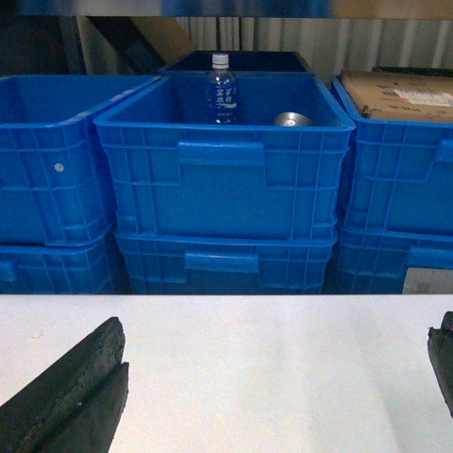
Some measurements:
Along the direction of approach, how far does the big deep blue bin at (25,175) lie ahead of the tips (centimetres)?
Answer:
34.6 cm or so.
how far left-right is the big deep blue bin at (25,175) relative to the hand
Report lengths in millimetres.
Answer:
Estimate: 266 mm to the left.
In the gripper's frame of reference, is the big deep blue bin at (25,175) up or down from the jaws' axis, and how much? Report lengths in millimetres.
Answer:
It's 94 mm down in the gripper's frame.
